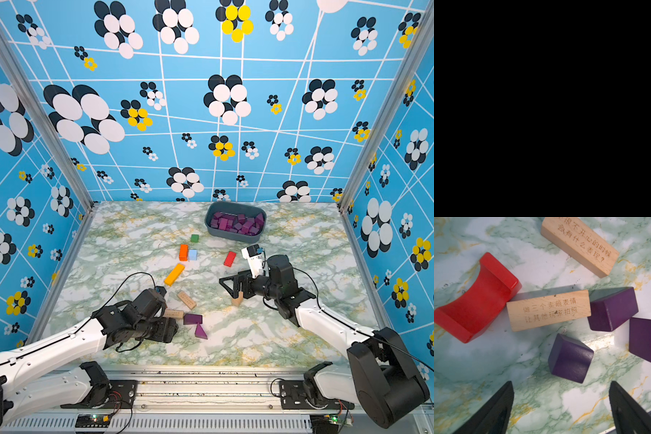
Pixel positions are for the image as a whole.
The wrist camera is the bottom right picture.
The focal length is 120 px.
measured fingertip distance to the tan engraved wooden block at column 549, row 309: 62 mm
L/R offset from the gripper to the purple rectangular bar at column 612, row 308: right 52 mm
wrist frame vert delta from the tool axis to the purple cube at column 569, row 357: up 8 mm
end effector line-up move for the red wooden arch block at column 475, row 299: left 68 mm; up 56 mm
